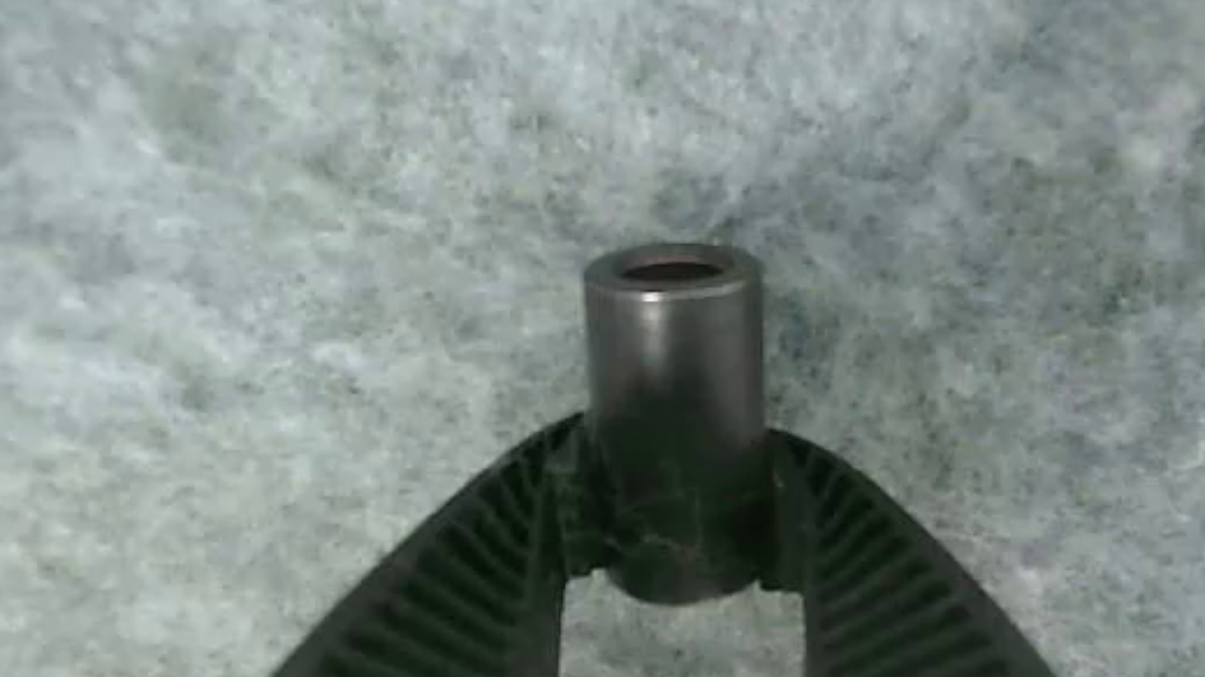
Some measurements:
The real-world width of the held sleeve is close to 19 millimeters.
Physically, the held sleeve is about 38 millimeters in length.
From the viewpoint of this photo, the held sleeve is 104 millimeters away.
